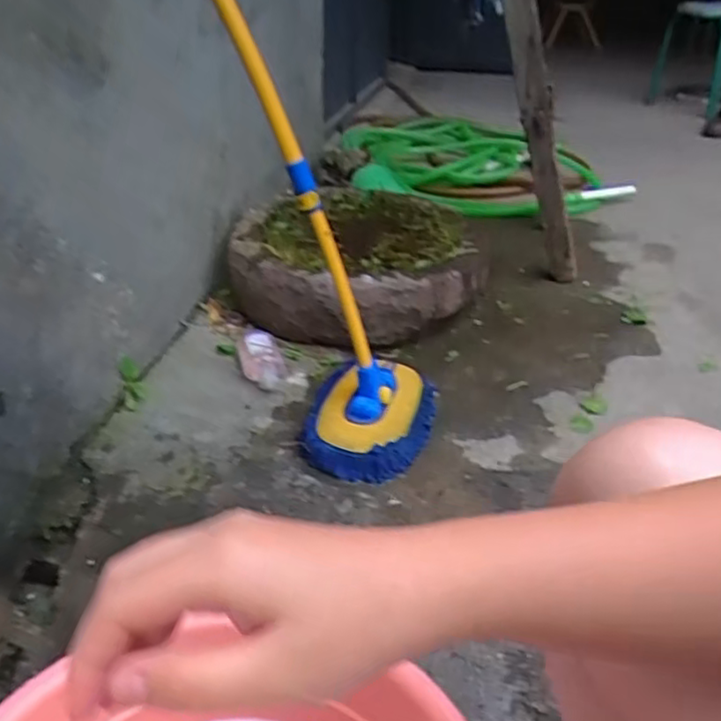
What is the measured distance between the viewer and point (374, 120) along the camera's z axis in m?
2.402

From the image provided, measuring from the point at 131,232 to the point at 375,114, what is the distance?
5.131 feet

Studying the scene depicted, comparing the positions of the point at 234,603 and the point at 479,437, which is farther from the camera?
the point at 479,437

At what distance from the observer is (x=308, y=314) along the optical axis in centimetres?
120.7

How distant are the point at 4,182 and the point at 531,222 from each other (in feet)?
4.229

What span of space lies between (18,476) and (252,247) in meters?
0.593

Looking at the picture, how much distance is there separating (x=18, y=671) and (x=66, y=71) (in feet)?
2.484

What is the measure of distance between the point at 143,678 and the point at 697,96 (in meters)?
2.713

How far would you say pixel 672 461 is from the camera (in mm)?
380

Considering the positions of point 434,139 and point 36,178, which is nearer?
point 36,178

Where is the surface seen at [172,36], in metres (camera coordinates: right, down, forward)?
(-0.302, -0.520, 1.086)

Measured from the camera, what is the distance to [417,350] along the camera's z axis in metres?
1.276

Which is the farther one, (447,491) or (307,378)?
(307,378)

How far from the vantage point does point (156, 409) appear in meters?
1.060

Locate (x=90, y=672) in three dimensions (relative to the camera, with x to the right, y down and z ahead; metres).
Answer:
(-0.093, 0.108, 0.234)

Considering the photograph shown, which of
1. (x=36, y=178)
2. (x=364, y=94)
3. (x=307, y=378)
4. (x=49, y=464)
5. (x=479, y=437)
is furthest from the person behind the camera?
(x=364, y=94)

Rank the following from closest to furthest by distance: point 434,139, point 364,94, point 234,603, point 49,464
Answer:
point 234,603, point 49,464, point 434,139, point 364,94

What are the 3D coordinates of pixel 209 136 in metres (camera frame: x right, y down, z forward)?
(-0.283, -0.419, 1.264)

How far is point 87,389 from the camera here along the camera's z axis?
993 millimetres

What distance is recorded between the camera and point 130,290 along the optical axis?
1.060 m

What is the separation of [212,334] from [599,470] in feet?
3.170

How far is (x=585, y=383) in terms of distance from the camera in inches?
46.45

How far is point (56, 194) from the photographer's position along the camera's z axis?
86.9cm
